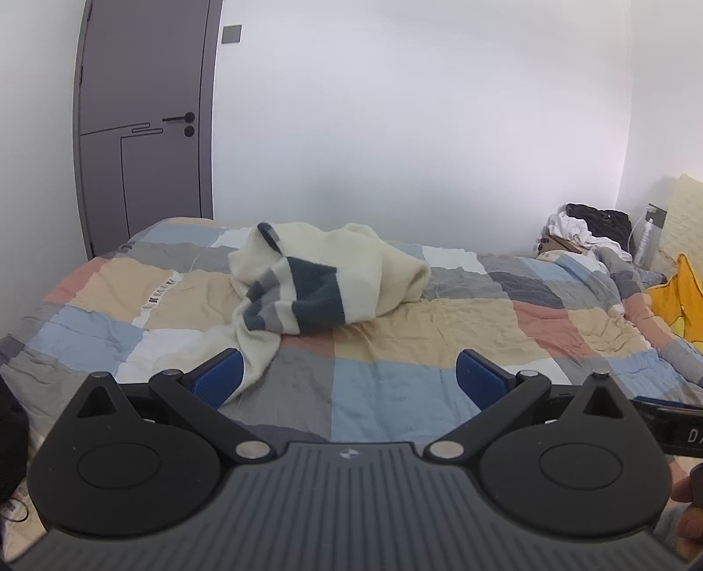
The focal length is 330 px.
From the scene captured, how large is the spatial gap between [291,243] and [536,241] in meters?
1.341

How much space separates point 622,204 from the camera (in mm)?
1361

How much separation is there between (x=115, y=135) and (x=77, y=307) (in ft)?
4.038

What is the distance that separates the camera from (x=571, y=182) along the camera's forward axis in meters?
1.380

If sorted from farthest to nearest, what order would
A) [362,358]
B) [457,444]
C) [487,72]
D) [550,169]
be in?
[550,169], [487,72], [362,358], [457,444]

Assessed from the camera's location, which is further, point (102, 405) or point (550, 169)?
point (550, 169)

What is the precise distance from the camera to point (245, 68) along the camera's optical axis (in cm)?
118.5

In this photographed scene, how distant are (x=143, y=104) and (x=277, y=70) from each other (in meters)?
0.698

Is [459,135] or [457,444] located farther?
[459,135]

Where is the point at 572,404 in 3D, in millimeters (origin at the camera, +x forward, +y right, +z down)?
(72, 59, 34)

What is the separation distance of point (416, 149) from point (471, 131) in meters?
0.264

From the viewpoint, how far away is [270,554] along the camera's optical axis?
3.6 centimetres

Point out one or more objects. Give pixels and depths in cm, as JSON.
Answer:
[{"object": "crumpled cream sweater", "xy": [333, 272], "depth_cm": 63.1}, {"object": "grey door", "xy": [140, 128], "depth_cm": 127.3}]

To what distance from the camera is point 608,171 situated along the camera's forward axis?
1339 millimetres

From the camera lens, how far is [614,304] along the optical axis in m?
0.765

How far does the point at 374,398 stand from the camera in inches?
19.52

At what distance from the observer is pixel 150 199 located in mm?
1430

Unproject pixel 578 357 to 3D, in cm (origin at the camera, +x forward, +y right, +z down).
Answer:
(58.6, 48.1, 16.6)
